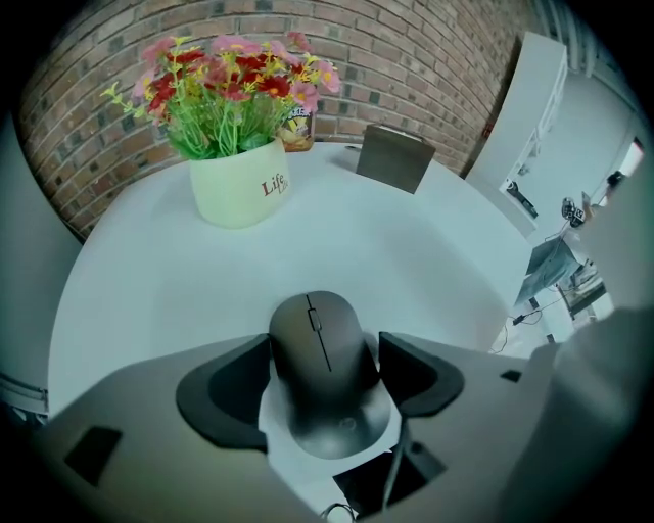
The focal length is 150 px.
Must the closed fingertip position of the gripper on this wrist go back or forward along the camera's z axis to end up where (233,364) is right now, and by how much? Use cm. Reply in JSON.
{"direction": "back", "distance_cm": 5.6}

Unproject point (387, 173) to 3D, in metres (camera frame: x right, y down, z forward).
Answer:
(0.117, -0.167, 0.259)

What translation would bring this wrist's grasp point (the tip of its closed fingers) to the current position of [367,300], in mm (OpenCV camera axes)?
(27, -19, 17)

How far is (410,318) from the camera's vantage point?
12.1 centimetres

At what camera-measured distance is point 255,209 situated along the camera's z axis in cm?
15.5

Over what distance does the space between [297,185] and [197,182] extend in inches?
5.67

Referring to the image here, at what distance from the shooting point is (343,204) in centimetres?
20.8

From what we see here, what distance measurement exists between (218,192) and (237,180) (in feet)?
0.078

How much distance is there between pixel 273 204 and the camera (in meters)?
0.171

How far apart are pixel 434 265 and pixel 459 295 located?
45 millimetres

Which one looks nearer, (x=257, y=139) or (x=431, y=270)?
(x=257, y=139)

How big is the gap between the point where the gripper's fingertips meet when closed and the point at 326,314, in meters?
0.025

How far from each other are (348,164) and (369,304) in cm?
31.5

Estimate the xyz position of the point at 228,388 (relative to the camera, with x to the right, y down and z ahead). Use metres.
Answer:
(-0.042, 0.055, 0.048)

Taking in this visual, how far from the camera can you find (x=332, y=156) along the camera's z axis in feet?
1.102

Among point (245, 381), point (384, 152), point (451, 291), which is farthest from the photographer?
point (384, 152)

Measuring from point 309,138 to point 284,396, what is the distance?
1.485ft

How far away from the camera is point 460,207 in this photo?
280 mm

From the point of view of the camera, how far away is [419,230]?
7.79 inches

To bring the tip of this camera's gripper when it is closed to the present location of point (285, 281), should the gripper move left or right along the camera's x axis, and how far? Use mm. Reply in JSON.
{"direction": "left", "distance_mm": 43}

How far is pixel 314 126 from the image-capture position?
0.301m

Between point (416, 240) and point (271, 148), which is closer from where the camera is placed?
point (271, 148)

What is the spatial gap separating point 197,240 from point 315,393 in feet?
0.603

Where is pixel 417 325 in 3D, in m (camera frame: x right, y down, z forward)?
(0.079, 0.056, 0.117)

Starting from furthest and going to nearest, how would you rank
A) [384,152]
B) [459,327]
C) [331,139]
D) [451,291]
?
[331,139]
[384,152]
[451,291]
[459,327]

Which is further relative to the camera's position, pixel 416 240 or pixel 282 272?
pixel 416 240

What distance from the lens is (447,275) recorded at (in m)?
0.155
